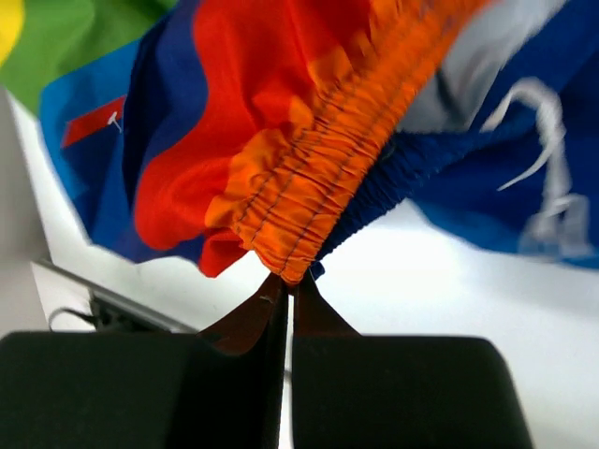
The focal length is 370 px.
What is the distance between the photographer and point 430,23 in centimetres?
11.1

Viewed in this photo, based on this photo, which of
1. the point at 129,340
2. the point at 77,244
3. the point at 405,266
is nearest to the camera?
the point at 129,340

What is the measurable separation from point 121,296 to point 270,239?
0.537 metres

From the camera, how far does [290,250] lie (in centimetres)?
11.5

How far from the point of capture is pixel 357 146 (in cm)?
11.3

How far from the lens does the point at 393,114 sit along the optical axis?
11.2 centimetres

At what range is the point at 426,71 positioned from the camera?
11.1cm

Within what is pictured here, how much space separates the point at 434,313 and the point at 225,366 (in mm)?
284

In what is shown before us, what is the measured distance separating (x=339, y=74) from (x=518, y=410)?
106 mm

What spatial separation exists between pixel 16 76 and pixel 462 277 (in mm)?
369

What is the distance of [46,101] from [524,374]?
39.1 centimetres

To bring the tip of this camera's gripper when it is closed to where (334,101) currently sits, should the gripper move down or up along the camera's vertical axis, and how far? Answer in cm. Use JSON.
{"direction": "up", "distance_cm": 5.7}

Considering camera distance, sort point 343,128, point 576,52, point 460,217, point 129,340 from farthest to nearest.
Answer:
point 460,217 → point 576,52 → point 343,128 → point 129,340

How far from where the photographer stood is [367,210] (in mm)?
127

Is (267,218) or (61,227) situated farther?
(61,227)

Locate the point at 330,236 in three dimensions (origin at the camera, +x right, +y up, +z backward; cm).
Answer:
(0.8, -0.5, -12.3)

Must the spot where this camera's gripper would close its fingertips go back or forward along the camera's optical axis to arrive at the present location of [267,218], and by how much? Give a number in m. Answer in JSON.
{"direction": "back", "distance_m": 0.033}

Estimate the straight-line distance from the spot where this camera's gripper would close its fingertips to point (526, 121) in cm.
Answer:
14.1

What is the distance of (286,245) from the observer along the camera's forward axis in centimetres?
11.5

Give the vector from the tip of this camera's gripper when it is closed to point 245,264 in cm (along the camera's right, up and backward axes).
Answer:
(-6.1, -2.6, -24.6)

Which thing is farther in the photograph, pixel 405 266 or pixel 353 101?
pixel 405 266

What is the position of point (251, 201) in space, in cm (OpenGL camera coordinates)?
(-1.8, 0.6, -11.8)

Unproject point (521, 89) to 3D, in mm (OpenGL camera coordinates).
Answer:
(109, 67, -185)

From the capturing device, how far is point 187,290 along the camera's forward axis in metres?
0.464

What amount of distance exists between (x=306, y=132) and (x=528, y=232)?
6.55 inches

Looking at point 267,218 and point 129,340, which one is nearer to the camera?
point 129,340

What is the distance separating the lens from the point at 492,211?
214 mm
